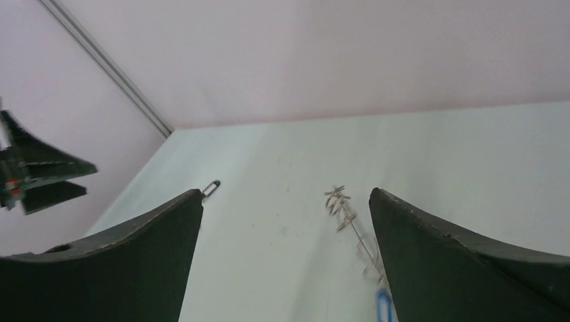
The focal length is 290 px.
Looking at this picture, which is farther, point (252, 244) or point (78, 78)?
point (78, 78)

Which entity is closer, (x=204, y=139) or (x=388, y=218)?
(x=388, y=218)

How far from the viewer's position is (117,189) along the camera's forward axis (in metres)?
0.837

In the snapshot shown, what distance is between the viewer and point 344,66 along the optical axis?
52.1cm

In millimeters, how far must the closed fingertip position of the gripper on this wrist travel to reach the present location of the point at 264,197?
391

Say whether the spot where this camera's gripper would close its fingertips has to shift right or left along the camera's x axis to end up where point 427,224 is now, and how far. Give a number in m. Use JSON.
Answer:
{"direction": "right", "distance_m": 0.047}

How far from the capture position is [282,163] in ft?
1.903

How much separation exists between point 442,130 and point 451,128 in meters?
0.013

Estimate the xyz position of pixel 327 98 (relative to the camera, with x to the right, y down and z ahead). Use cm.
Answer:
(8.1, -13.1, 59.2)

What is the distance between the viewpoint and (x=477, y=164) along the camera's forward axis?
0.403 meters

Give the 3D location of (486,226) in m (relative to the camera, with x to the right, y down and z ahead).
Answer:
(0.239, 0.077, 0.343)

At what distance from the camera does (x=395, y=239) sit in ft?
0.382

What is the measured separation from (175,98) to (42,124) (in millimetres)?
312

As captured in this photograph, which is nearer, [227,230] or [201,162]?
[227,230]

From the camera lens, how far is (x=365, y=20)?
44.6cm

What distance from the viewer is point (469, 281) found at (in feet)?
0.228

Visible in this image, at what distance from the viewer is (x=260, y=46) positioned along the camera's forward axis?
558 mm

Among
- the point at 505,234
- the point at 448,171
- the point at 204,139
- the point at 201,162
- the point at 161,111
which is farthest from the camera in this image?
the point at 161,111

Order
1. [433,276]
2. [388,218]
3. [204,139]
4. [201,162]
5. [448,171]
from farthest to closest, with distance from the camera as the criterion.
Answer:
[204,139], [201,162], [448,171], [388,218], [433,276]

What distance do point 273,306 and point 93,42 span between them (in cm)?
79.0

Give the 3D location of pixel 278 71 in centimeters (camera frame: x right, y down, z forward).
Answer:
(-1.8, -18.5, 58.8)

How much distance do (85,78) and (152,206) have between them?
40.4 cm

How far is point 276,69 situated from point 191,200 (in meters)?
0.502

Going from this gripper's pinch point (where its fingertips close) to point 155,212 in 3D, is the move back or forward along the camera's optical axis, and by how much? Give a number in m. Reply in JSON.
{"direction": "back", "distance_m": 0.043}

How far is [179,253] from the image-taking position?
0.116m

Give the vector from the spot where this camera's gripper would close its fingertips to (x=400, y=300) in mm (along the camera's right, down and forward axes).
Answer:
(44, 37, -39)

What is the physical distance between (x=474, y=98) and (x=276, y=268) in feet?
1.374
